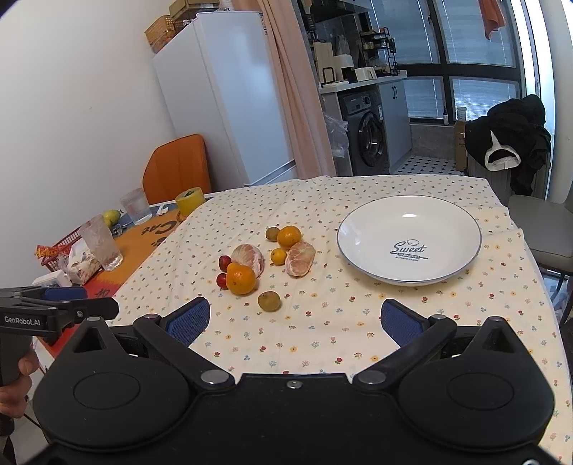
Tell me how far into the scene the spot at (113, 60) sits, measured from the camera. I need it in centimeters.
The spot at (113, 60) is at a depth of 96.1 cm.
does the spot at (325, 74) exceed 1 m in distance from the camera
Yes.
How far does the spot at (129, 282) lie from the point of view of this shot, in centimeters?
Along the camera's viewing axis, the spot at (129, 282) is 47.0 cm out.
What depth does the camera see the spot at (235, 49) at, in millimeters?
The estimated depth of the spot at (235, 49) from the camera is 978 mm.
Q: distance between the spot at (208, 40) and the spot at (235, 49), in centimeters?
A straight line from the spot at (208, 40) to the spot at (235, 49) would be 14.5 cm long.
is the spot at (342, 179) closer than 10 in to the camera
No.
